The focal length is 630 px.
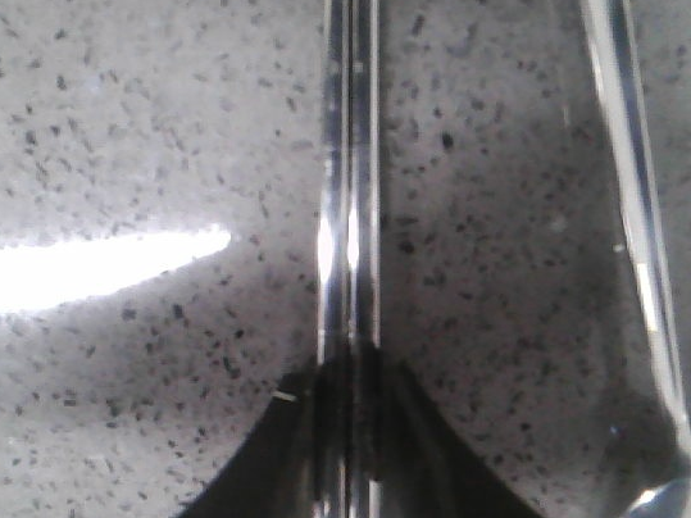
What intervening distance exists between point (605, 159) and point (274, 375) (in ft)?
0.244

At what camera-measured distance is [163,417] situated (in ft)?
0.406

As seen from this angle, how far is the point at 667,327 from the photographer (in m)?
0.126

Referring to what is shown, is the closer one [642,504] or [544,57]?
[544,57]

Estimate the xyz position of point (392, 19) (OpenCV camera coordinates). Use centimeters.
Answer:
(0.8, -4.1, 10.8)

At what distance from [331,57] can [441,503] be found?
73 mm

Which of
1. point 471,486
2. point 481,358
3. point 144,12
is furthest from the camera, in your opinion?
point 481,358

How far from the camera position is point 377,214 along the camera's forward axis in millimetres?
116

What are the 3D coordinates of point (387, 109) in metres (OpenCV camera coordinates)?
(0.008, -0.027, 0.112)

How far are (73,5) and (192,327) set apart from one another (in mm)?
59

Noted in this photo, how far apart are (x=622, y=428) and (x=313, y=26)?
0.100m

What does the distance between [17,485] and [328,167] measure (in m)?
0.087

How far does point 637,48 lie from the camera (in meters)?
0.113

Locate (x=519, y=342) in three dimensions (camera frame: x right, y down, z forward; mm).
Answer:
(34, 17, 125)

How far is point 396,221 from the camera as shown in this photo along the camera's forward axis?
0.117 metres

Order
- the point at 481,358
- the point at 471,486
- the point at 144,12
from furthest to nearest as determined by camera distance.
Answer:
the point at 481,358, the point at 144,12, the point at 471,486

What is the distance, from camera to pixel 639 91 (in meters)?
0.115

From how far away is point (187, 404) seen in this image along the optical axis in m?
0.123

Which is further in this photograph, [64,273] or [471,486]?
[64,273]

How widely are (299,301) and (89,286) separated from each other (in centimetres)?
3.9

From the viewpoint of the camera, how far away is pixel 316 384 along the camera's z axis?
4.47 inches

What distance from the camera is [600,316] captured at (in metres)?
0.125
